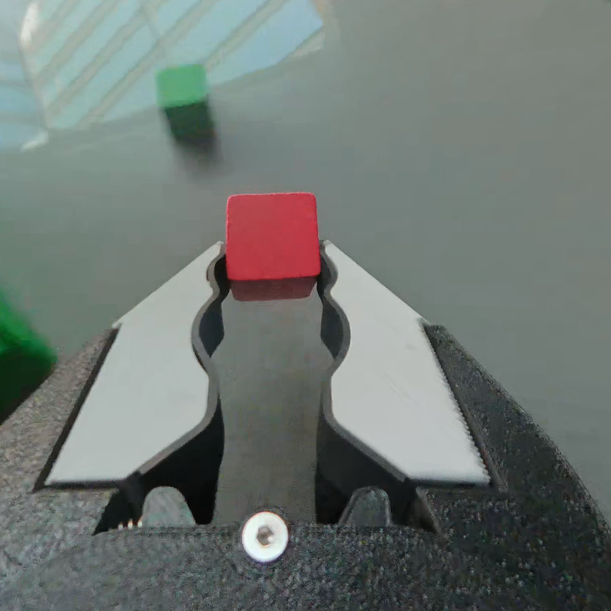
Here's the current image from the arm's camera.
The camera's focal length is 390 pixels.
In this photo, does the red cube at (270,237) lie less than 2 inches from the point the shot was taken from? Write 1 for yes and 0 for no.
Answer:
0
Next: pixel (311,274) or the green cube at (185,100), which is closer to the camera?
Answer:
Pixel (311,274)
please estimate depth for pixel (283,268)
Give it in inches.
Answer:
4.8 inches
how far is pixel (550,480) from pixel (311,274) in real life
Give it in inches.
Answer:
3.0 inches
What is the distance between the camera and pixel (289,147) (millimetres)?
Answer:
208 millimetres
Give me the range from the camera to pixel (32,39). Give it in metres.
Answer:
0.215 metres
